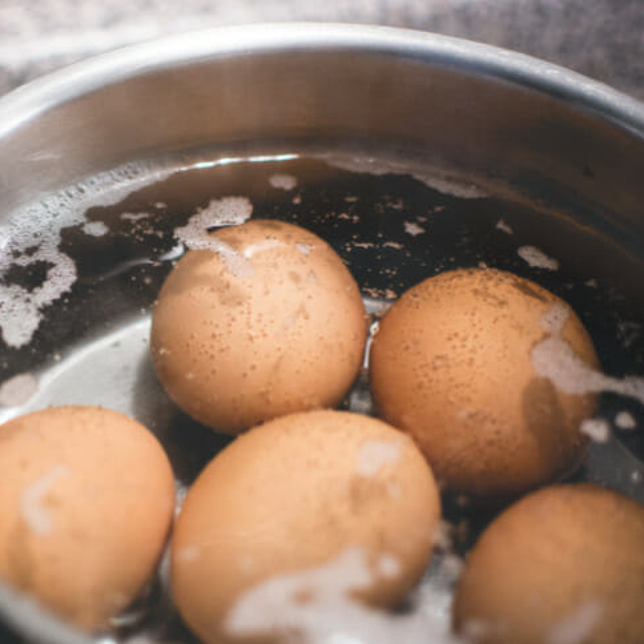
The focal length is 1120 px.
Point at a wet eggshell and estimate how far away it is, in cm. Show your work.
Location: (302, 516)
Edges: (172, 575), (425, 463)
Size in the image = √((425 - 172)² + (575 - 463)²) = 277 px
True size ≈ 5.4 cm
Depth = focal length · true size / size in the image = 1120 · 5.4 / 277 = 21.8 cm
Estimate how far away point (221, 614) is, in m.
0.21
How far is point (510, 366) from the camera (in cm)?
23.9
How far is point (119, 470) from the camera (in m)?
0.23
